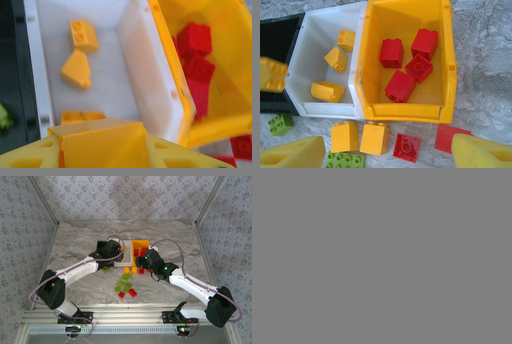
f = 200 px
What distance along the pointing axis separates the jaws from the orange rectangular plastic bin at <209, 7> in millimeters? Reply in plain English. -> 207 mm from the fingertips.
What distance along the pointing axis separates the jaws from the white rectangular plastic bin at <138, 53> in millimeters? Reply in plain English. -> 140 mm from the fingertips.
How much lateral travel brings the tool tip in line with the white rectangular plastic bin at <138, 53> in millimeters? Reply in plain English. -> 39 mm right or so.
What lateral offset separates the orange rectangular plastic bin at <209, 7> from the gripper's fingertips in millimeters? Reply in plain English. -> Probably 142 mm right.
